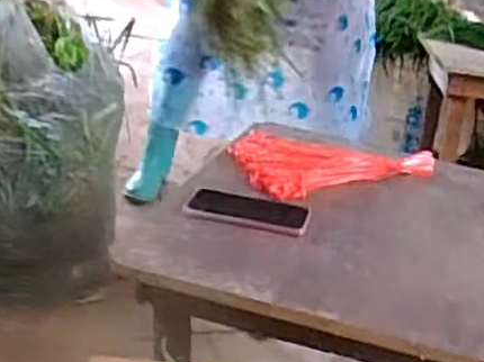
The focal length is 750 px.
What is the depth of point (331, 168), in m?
1.182
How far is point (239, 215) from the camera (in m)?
1.038
